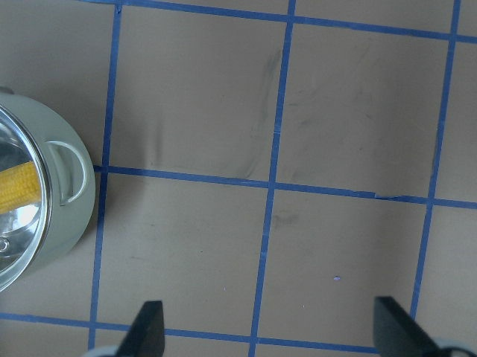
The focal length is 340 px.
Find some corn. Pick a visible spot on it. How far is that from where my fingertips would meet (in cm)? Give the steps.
Where the fingertips would meet: at (266, 305), depth ≈ 16.0 cm
Corn: at (20, 190), depth ≈ 40.2 cm
Forward = object depth − fingertip depth = 40.2 − 16.0 = 24.2 cm
Right of the fingertips ≈ -27.2 cm
Down from the fingertips ≈ -4.4 cm
Straight-line distance = √(forward² + right² + down²) = √(24.2² + (-27.2)² + (-4.4)²) = 36.7 cm
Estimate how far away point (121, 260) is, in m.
0.508
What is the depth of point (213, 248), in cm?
50.9
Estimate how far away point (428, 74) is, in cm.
49.5
